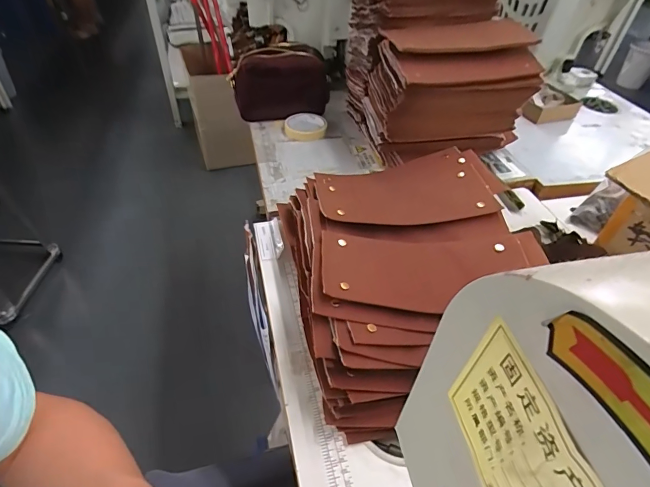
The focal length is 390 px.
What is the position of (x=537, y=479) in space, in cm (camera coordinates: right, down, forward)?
(5.1, 5.6, 9.4)

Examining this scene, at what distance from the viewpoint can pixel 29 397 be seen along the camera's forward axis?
0.323 m

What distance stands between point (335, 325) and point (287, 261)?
0.183 metres

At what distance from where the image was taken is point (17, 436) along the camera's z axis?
0.309 metres

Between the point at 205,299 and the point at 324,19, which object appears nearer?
the point at 324,19

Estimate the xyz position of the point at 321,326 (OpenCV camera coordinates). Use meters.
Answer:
(-0.003, 0.087, 0.414)

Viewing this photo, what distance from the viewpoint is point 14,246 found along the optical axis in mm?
1344

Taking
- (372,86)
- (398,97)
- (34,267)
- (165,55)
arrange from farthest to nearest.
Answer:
(165,55) > (34,267) > (372,86) > (398,97)

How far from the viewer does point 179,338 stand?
59.29 inches

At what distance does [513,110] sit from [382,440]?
0.587m

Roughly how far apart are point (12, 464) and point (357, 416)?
0.980ft

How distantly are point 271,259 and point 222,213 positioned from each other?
4.295 feet

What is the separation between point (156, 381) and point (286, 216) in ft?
3.800

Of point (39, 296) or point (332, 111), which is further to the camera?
point (39, 296)

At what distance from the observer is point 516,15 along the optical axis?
3.084ft

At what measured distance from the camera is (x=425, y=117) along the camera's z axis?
665 mm

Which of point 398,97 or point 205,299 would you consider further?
point 205,299

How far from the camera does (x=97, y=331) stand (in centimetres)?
140.9

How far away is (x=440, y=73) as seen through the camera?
0.614m

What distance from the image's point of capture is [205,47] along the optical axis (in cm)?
169.4

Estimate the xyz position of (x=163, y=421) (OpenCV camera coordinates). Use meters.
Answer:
(-0.592, 0.656, 1.451)

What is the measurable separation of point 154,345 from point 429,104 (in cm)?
130.7

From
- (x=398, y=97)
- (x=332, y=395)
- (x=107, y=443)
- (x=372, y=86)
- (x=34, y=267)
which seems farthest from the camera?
(x=34, y=267)
